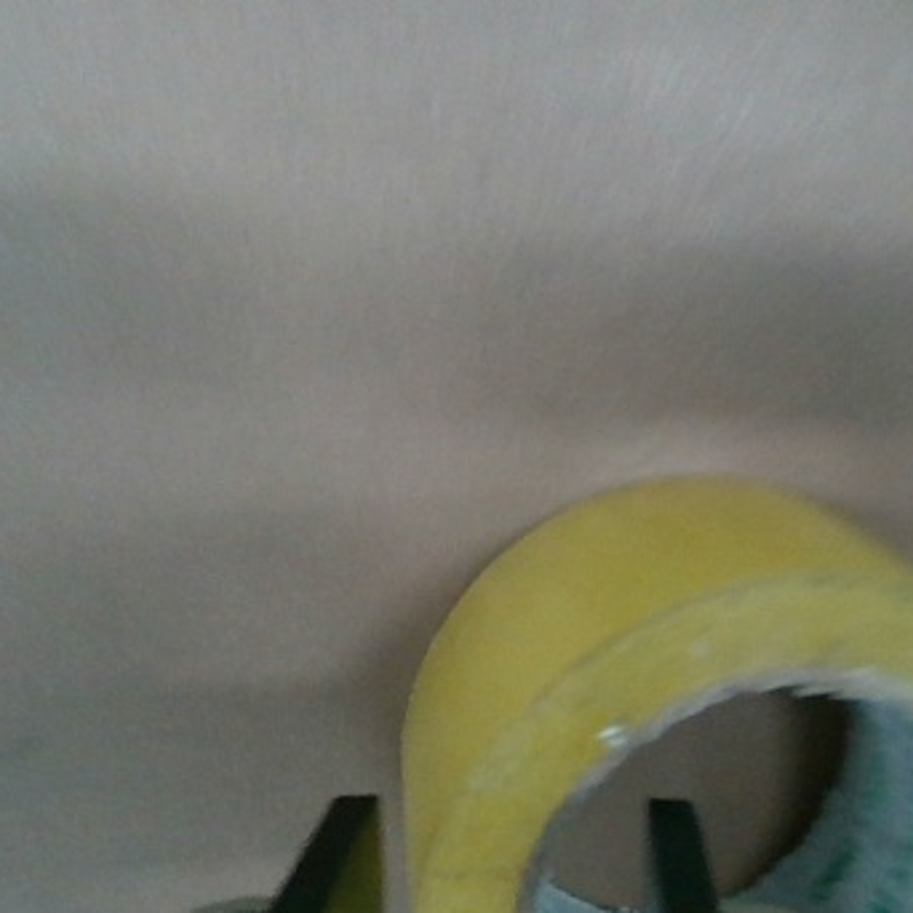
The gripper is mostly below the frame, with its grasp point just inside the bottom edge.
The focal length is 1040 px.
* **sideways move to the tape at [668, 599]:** 1 inch to the right
